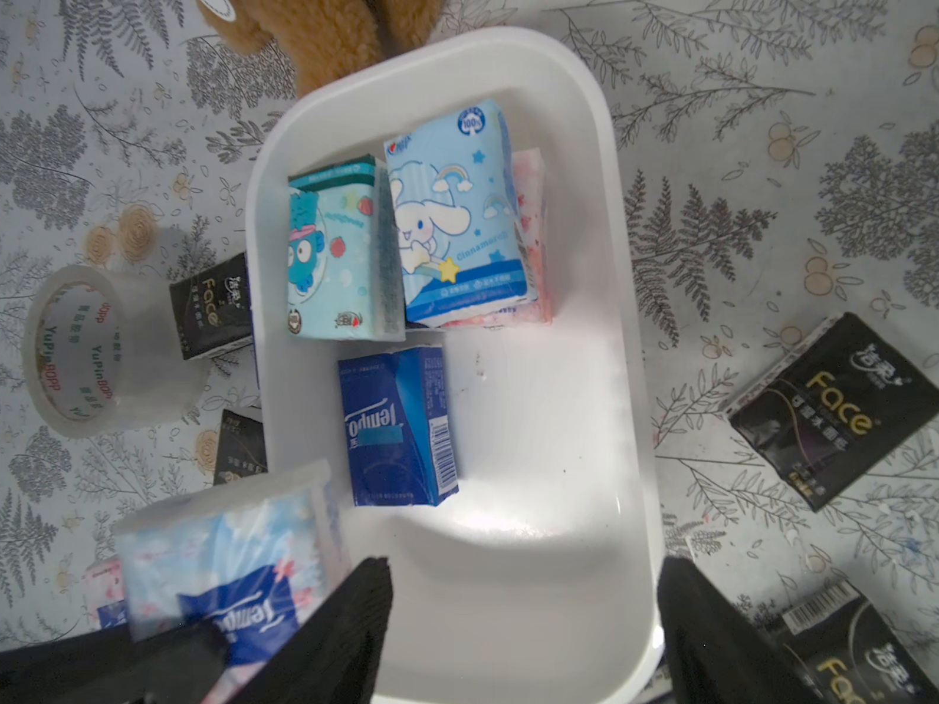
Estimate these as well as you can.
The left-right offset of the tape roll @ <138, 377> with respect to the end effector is 9 inches left.
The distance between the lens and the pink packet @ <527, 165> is 7 inches.
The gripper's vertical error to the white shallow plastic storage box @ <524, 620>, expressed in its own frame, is 4 inches down.
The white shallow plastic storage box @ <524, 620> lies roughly 5 inches from the fingertips.
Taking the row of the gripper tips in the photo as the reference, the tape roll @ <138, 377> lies above it.
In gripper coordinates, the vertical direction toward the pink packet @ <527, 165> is up.
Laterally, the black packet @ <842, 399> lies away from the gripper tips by 5 inches right.
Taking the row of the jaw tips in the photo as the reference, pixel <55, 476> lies above it.
